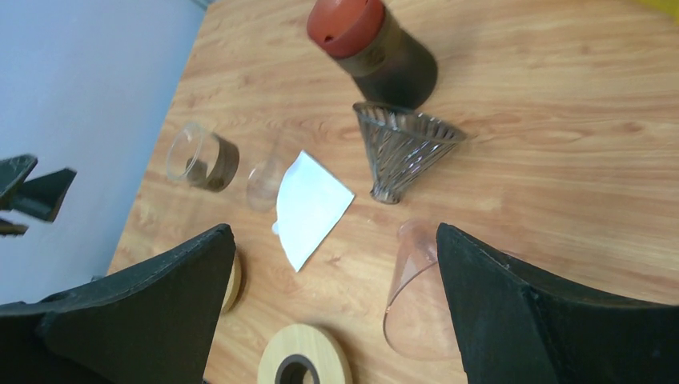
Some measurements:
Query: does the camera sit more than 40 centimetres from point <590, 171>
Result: No.
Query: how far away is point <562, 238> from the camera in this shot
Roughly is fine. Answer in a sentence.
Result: The depth is 27 centimetres.
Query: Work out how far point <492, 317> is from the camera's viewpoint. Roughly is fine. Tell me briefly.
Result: Depth: 9 centimetres.
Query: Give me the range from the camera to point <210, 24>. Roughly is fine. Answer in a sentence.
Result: Point <210, 24> sits about 80 centimetres away.
